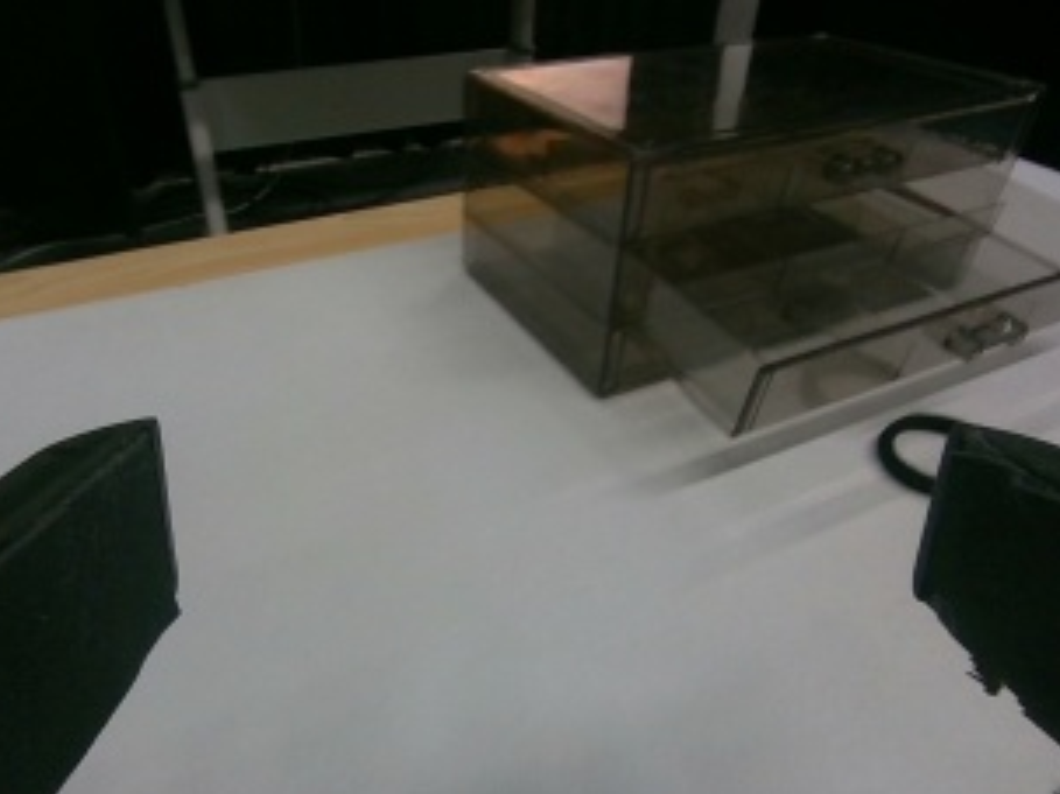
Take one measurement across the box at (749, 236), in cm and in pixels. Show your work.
Real size: about 28.0 cm
Opposite edges: (467, 265), (1055, 206)
Size in the image = sqrt((1055 - 467)^2 + (265 - 206)^2) = 591 px
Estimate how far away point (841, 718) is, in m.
0.21
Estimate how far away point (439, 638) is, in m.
0.23
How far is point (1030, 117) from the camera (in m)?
0.35
